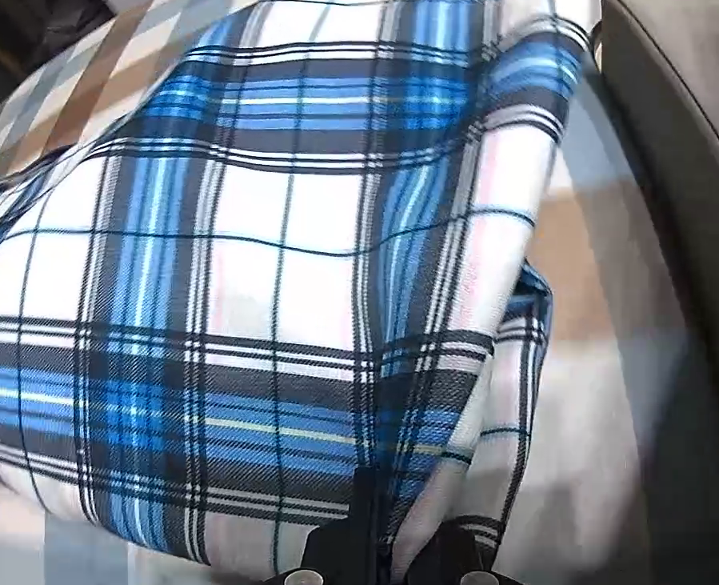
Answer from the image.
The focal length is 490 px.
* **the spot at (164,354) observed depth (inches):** 5.5
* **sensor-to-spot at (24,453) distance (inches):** 5.5
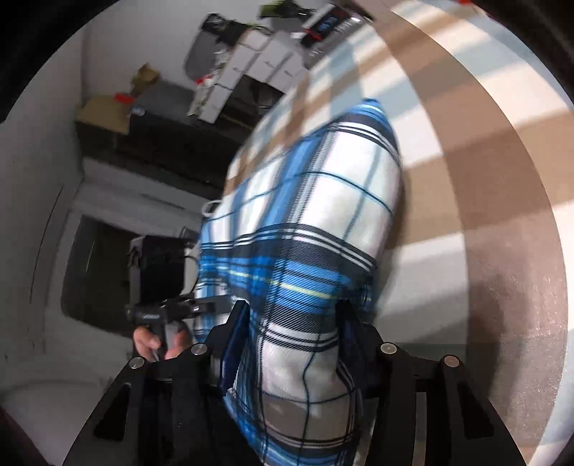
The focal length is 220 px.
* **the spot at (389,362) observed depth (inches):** 2.7
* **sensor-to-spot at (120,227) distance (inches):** 96.7
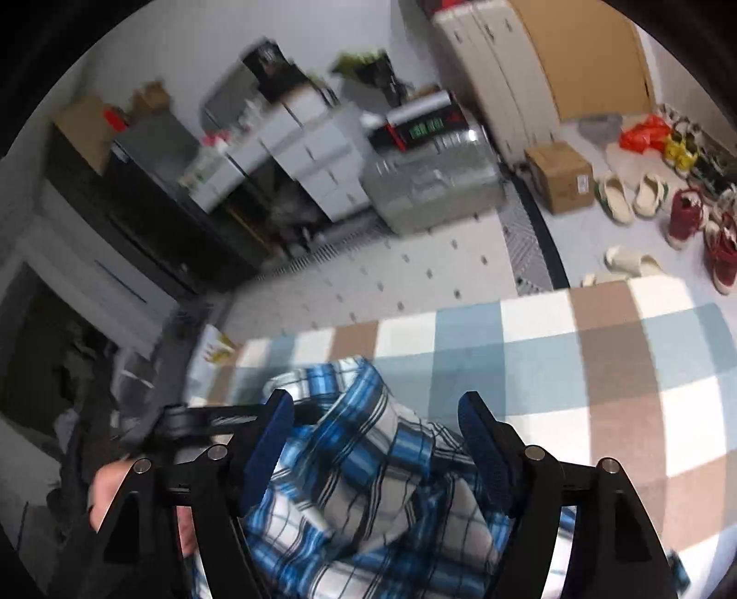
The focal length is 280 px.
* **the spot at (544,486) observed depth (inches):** 2.2
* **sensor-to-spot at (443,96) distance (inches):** 24.0
